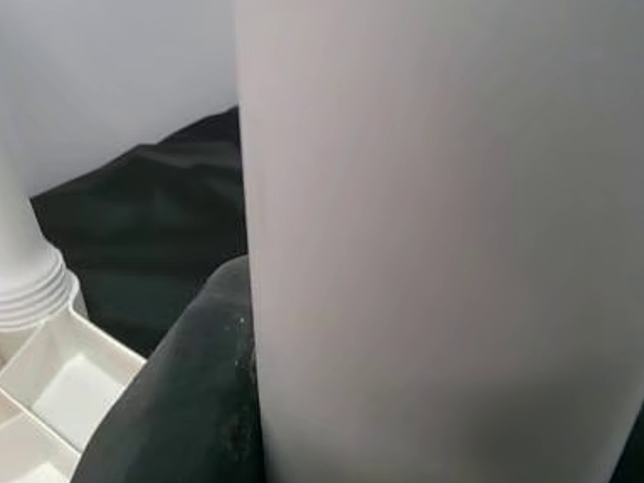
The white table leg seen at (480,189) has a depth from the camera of 5.0 cm.
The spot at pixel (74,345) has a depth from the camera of 36.8 cm.
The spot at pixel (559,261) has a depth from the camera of 5.2 cm.
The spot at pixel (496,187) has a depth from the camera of 4.9 cm.
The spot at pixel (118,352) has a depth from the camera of 36.0 cm.
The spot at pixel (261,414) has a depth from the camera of 6.3 cm.
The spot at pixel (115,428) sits 6.1 cm from the camera.
